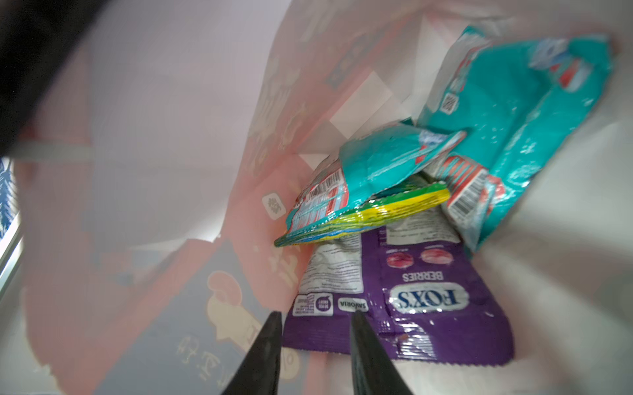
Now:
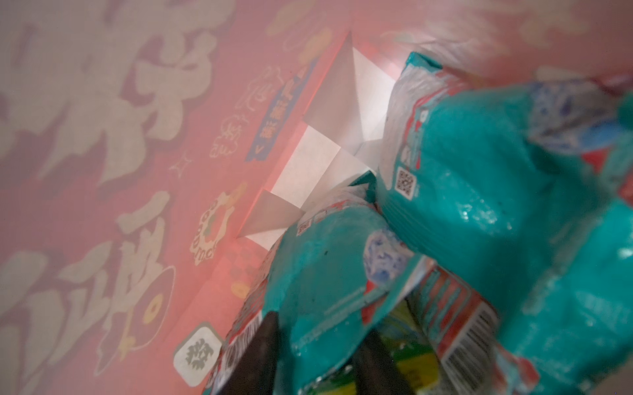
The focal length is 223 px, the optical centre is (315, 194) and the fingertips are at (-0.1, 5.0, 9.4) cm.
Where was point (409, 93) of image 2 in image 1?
[464, 47]
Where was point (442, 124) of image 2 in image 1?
[485, 59]
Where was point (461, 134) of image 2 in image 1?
[494, 64]
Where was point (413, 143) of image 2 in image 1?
[462, 74]
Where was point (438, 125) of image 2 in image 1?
[482, 61]
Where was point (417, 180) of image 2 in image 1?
[459, 99]
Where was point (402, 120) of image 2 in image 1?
[456, 64]
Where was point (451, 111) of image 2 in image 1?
[492, 52]
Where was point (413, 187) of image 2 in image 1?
[454, 105]
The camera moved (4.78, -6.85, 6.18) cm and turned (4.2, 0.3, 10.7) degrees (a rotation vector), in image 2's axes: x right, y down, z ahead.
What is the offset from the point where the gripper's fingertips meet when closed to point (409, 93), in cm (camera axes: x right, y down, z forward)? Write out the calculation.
In image 1: (464, 47)
Lens distortion: small, but non-square pixels can throw off triangulation
Depth ≈ 11.0 cm
Right of the camera ≈ 4.6 cm
Down from the camera ≈ -4.7 cm
Offset = (right, down, depth) - fingertips = (4.6, -4.7, 11.0) - (-0.1, 5.0, 9.4) = (4.7, -9.7, 1.6) cm
Would the fingertips close on that exact spot? no
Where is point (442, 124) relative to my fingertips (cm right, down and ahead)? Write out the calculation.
In image 1: (485, 59)
Lens distortion: small, but non-square pixels can throw off triangulation
Depth ≈ 8.5 cm
Right of the camera ≈ 4.9 cm
Down from the camera ≈ -2.5 cm
Offset = (right, down, depth) - fingertips = (4.9, -2.5, 8.5) - (-0.1, 5.0, 9.4) = (5.0, -7.5, -0.9) cm
Would the fingertips close on that exact spot? no
